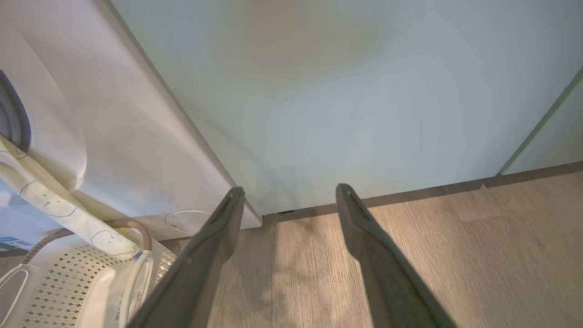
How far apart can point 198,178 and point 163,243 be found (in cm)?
28.7

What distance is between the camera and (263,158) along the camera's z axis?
280 millimetres

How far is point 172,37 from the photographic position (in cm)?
16.1

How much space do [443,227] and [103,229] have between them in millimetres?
621

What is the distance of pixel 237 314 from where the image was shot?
392mm

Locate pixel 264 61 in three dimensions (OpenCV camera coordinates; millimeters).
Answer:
(-22, -86, 182)

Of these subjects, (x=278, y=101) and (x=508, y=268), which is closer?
(x=278, y=101)

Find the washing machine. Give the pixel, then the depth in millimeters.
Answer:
(136, 136), 234 millimeters

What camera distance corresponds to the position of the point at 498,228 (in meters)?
0.401

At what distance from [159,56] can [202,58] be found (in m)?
0.033

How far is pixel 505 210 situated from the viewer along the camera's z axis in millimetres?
417

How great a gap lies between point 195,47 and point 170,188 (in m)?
0.218

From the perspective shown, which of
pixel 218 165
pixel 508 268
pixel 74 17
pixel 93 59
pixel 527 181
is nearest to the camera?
pixel 74 17

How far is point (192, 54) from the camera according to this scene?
173 millimetres

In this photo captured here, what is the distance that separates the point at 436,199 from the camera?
456 mm

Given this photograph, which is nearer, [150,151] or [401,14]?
[401,14]

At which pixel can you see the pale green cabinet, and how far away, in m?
(319, 91), 0.210 m

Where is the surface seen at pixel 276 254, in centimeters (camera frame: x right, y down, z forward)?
(-2.9, 17.8, 44.1)

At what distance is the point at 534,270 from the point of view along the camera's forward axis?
350 millimetres
